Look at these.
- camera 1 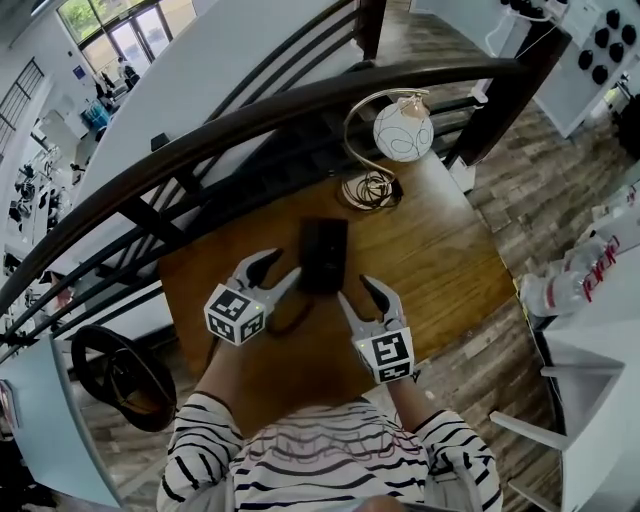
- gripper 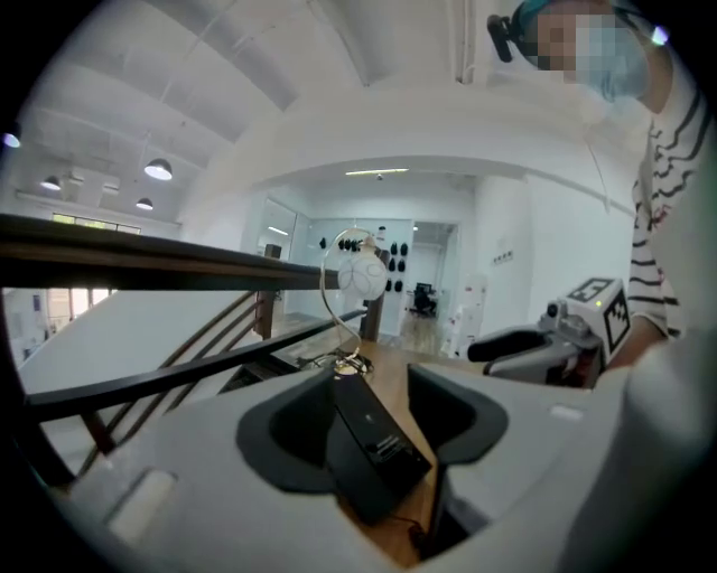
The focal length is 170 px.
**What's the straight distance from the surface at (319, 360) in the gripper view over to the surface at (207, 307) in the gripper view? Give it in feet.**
Roughly 5.5 ft.

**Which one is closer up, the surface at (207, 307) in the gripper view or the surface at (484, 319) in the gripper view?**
It's the surface at (207, 307) in the gripper view.

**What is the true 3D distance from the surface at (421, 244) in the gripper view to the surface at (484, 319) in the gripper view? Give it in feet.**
It comes to 11.0 ft.

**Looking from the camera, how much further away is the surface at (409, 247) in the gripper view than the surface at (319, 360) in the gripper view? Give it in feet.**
9.5 ft more distance.

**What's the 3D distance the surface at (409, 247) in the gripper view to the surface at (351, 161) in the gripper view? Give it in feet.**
About 7.1 ft, straight-line.

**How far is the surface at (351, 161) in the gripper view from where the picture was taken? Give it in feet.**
5.0 ft.

